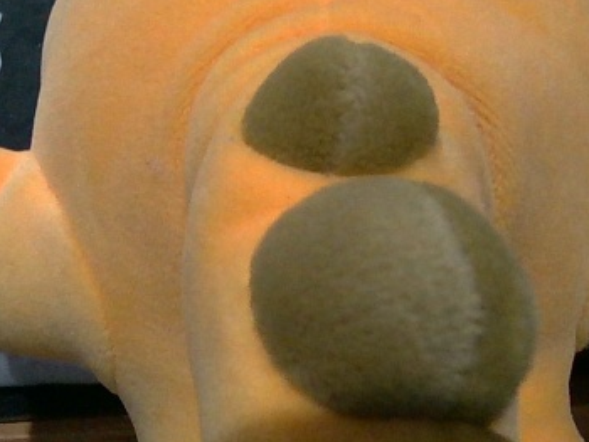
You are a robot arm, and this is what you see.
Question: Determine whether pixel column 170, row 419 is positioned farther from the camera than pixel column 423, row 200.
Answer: Yep.

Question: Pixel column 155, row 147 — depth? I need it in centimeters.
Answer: Roughly 10.2 centimeters.

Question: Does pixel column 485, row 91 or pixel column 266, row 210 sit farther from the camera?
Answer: Pixel column 485, row 91.

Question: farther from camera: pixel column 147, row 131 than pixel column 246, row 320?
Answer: Yep.

